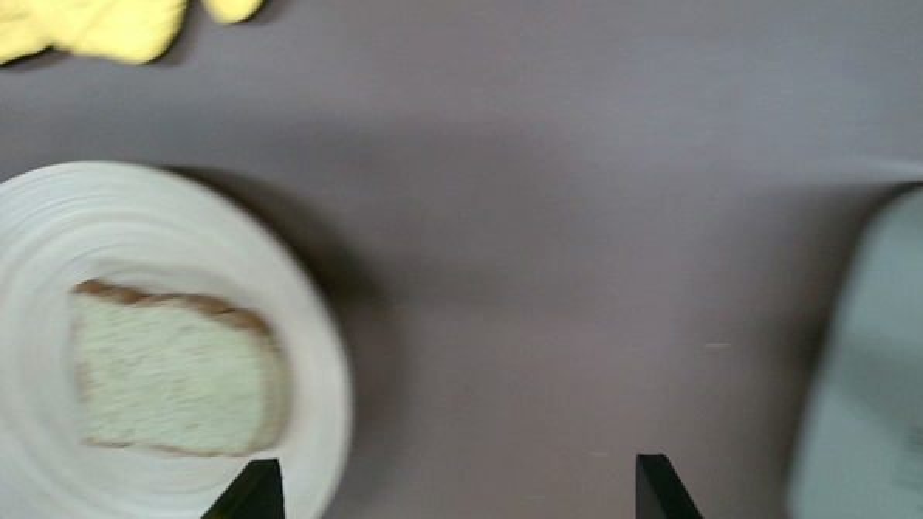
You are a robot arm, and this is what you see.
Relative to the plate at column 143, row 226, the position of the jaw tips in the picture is lower.
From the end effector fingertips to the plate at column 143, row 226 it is 32.8 centimetres.
